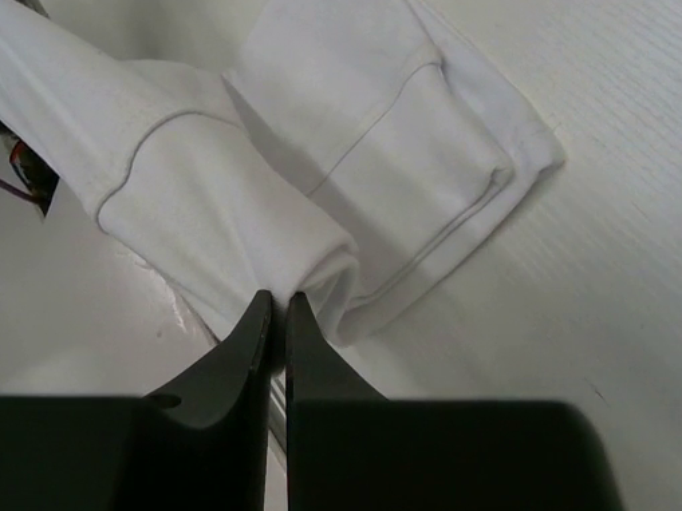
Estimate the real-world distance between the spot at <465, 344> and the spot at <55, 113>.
20.3 cm
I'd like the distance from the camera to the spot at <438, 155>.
24.3 cm
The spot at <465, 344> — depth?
25.7 cm
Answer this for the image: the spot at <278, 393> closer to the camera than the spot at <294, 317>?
yes
